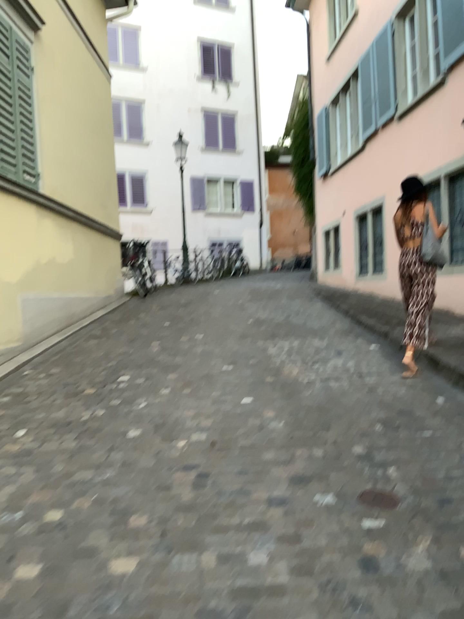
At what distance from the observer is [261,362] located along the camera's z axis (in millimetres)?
4836

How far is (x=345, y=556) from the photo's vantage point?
2.03 metres

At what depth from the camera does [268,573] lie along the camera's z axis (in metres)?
1.93

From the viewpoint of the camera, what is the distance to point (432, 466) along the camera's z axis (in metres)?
2.71

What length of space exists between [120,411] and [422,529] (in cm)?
216

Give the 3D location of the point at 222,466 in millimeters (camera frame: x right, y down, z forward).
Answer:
(-46, 878, 2773)

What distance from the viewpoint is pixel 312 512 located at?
7.64 ft

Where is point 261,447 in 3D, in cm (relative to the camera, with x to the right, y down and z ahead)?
(17, 84, 300)

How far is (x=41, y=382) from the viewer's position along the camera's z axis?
4367 mm

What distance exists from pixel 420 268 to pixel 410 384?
3.52 ft

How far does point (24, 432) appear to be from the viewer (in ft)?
10.8

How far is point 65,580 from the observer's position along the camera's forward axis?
190 centimetres

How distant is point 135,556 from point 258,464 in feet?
3.05

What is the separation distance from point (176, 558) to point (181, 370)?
2.68m

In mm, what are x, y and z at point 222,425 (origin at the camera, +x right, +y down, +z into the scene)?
(-56, 793, 3340)

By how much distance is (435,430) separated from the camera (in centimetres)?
316

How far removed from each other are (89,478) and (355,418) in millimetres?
1721
